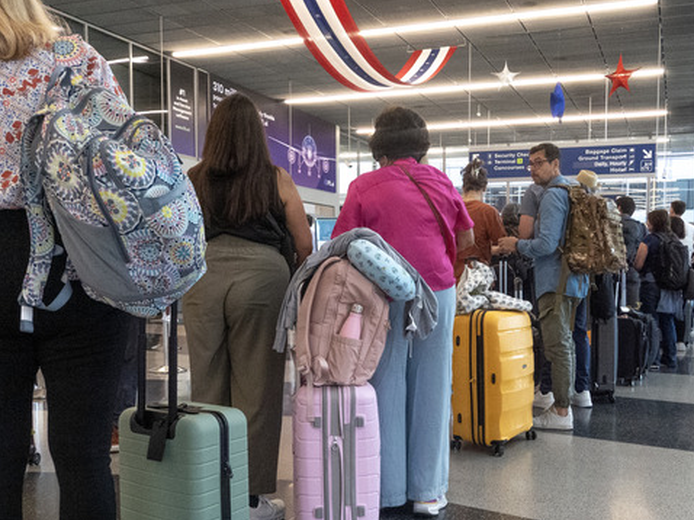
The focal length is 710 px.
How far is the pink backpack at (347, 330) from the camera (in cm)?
216.6
